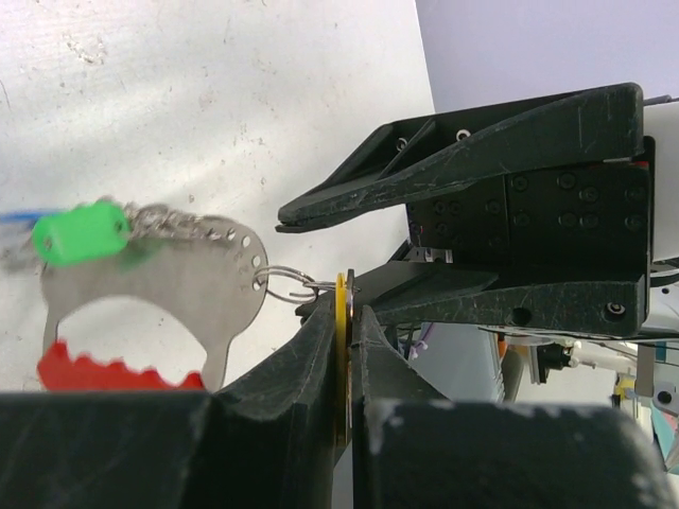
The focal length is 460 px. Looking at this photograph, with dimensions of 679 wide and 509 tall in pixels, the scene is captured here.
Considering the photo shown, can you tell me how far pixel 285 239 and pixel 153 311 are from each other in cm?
14.6

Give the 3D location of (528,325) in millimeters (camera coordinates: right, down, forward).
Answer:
(71, 27, 169)

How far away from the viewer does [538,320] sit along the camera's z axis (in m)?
0.167

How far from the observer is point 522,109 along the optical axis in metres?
0.162

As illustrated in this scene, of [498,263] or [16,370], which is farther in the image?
[16,370]

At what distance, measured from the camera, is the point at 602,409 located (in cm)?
3.2

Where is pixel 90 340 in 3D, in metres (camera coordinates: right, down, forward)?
(-0.152, 0.053, 0.286)

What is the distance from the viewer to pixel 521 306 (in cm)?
16.7

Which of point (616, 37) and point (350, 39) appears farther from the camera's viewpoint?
point (616, 37)

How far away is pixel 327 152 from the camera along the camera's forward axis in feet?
1.585

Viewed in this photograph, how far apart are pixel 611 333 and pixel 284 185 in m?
0.321

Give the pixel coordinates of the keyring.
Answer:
(180, 276)

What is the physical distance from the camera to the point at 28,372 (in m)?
0.259

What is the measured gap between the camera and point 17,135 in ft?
0.832

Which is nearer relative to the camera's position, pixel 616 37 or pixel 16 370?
pixel 16 370

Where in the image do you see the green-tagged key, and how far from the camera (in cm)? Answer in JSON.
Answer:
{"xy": [79, 233], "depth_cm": 18.4}

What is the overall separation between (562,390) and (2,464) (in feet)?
9.568

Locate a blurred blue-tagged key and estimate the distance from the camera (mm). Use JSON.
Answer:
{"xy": [22, 217], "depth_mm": 257}

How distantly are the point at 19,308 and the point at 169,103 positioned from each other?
6.44 inches

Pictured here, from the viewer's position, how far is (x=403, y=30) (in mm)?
622
